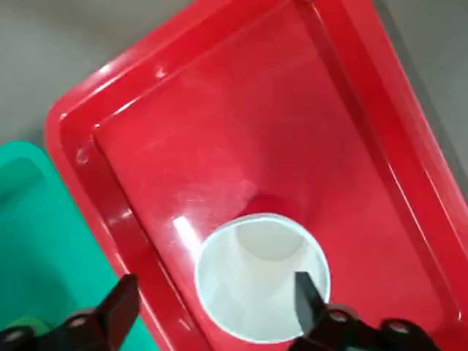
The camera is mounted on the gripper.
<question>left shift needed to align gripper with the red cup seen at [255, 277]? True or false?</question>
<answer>false</answer>
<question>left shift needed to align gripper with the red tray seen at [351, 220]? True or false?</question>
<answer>false</answer>
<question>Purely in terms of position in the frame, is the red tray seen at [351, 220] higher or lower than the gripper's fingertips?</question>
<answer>higher</answer>
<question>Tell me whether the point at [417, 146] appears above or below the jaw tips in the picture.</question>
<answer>above</answer>
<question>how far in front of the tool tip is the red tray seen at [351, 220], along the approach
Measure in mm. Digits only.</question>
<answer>74</answer>
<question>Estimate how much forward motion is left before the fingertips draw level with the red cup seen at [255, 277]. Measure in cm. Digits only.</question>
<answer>4.7</answer>
